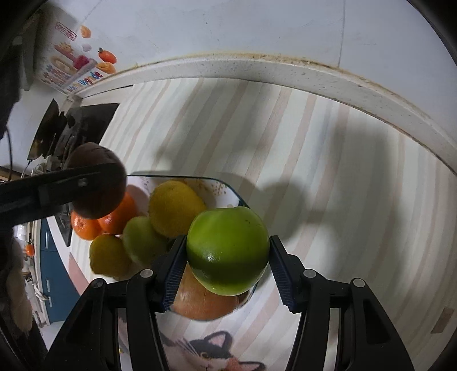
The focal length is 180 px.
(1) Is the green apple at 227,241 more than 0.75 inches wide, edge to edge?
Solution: yep
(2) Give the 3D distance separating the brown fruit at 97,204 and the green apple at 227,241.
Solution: 3.8 inches
